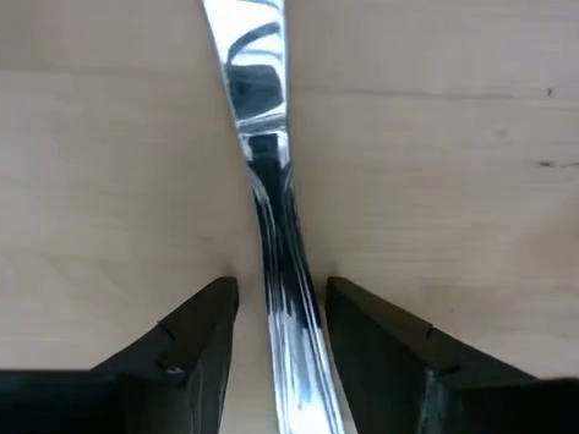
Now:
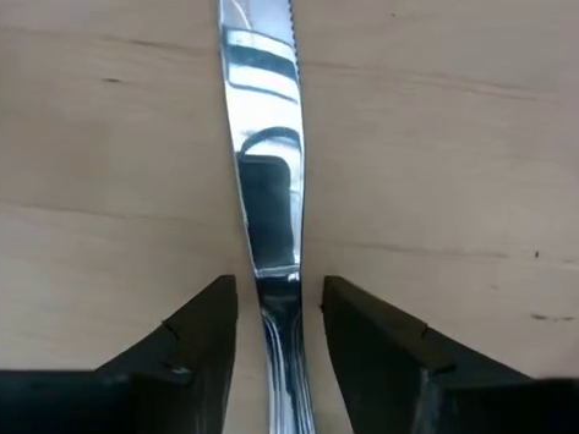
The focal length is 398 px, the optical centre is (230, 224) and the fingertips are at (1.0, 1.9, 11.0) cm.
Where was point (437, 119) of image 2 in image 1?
out of view
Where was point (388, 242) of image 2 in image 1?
[383, 88]
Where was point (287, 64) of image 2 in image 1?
out of view
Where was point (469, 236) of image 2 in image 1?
[472, 75]
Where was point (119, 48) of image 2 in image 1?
out of view
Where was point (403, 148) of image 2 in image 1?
out of view
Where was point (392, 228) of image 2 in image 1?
[388, 71]
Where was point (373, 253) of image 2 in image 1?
[368, 99]
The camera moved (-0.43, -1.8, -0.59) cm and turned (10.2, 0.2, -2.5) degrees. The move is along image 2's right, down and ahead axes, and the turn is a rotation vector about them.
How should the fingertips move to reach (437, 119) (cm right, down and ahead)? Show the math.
Match in image 1: out of view, so can't triangulate
Depth by eye ≈ 9.7 cm
Right of the camera = (x - centre x) * depth / focal length = (437 - 230) * 9.7 / 398 = 5.0 cm
Down from the camera = (y - centre y) * depth / focal length = (119 - 224) * 9.7 / 398 = -2.6 cm
From the fingertips = (right, down, depth) - fingertips = (5.0, -2.6, 9.7) - (1.0, 1.9, 11.0) = (4.0, -4.5, -1.3) cm
If I closed now, would that point be between the fingertips? no
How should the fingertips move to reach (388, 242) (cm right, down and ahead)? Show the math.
Match in image 1: (383, 88)
Lens distortion: small
Corrected for the turn = (383, 88) rotated by (-10.2, -0.2, 2.5) degrees = (379, 170)
Shift in y = 170 - 242 = -72 px
Pixels from centre = 170 - 224 = -54 px
Depth = (focal length * move down - pixels from centre * move ahead) / shift = (398 * (-1.8) - (-54) * (-0.59)) / (-72) = (-716.4 - 31.86) / (-72) = -748.26 / (-72) = 10.4 cm
Right of the camera = (x - centre x) * depth / focal length = (388 - 230) * 10.4 / 398 = 4.1 cm
Down from the camera = (y - centre y) * depth / focal length = (242 - 224) * 10.4 / 398 = 0.5 cm
From the fingertips = (right, down, depth) - fingertips = (4.1, 0.5, 10.4) - (1.0, 1.9, 11.0) = (3.1, -1.4, -0.6) cm
If I closed now, would that point be between the fingertips? maybe
